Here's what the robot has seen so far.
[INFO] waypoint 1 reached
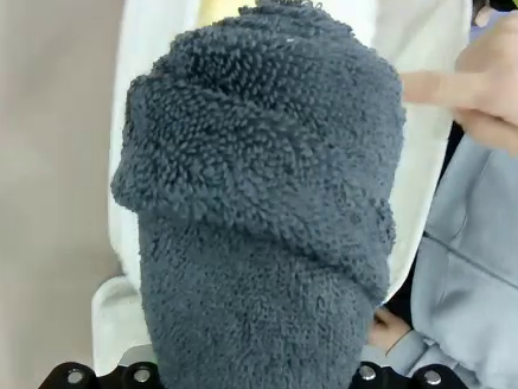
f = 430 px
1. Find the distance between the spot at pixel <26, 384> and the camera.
34.9 centimeters
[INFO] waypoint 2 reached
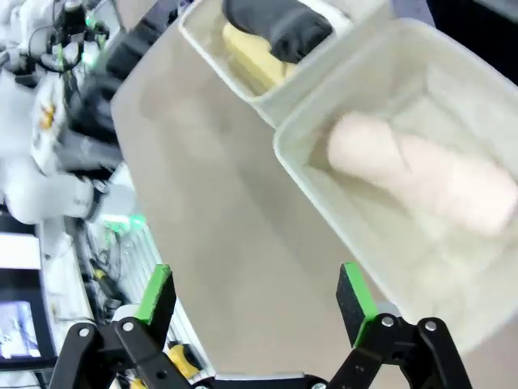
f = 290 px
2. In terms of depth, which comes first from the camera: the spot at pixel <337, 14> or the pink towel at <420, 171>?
the pink towel at <420, 171>
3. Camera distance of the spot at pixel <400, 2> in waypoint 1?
34.2 centimeters
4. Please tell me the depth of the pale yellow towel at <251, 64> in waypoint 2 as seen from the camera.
41.4 centimeters
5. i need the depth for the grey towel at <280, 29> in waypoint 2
30.4 centimeters
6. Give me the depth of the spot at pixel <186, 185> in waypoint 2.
53.7 centimeters
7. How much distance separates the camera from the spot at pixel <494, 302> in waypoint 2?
19.8 centimeters
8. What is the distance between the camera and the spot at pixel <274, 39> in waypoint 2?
31.2 centimeters
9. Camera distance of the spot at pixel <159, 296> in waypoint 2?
11.1 centimeters
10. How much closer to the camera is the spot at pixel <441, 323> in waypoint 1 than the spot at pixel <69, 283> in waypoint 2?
44.7 centimeters
